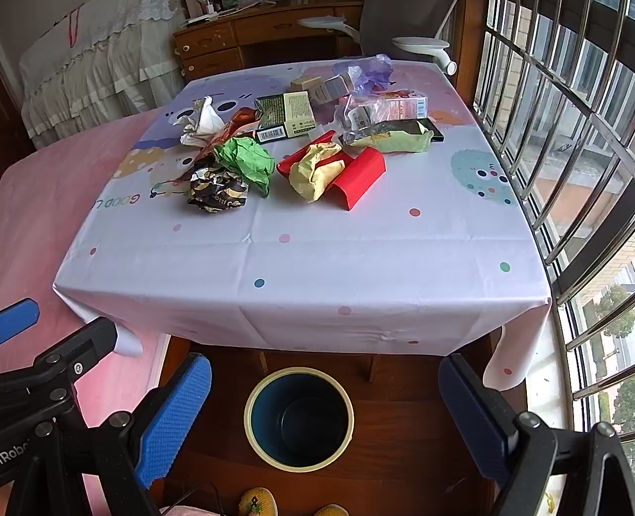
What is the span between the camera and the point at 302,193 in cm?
34.3

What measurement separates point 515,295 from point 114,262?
49.3 cm

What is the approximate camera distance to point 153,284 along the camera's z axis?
32.5cm

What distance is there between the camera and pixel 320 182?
337 mm

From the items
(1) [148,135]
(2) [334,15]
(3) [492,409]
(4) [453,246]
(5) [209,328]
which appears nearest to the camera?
(3) [492,409]

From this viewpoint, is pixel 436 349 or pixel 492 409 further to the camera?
pixel 436 349

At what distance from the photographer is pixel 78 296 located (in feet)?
1.157

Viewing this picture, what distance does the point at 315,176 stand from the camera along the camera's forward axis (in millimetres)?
328

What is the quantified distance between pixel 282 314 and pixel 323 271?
0.197 feet

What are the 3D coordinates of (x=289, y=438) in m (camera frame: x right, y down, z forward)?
(-0.083, 0.512, 0.759)

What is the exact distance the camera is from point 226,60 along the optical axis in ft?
4.364

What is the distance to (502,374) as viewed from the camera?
1.191ft

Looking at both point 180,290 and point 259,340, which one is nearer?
point 180,290

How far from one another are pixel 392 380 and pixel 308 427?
28.9 cm

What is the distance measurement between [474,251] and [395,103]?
10.66 inches

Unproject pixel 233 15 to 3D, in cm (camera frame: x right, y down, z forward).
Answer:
(-42.5, -121.9, 113.0)

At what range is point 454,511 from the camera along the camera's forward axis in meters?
0.590

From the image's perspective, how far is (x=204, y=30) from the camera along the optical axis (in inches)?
45.89

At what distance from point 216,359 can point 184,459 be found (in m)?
0.371

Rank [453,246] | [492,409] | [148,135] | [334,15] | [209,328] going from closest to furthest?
[492,409]
[453,246]
[209,328]
[148,135]
[334,15]

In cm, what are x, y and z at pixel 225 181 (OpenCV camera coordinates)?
(-10.9, -9.1, 34.3)

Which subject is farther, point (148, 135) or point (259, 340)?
point (148, 135)

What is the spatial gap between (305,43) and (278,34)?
0.482 feet
